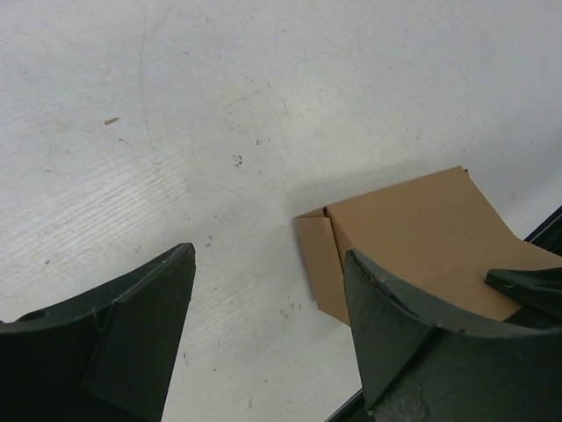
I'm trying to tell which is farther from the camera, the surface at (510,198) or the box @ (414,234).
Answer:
surface at (510,198)
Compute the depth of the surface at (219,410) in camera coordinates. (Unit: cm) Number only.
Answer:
31
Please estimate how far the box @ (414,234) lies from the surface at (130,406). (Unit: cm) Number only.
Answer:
24
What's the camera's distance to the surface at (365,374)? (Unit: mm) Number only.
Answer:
109
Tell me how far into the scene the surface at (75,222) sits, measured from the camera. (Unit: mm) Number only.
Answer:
275
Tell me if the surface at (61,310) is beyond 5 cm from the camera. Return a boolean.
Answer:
true
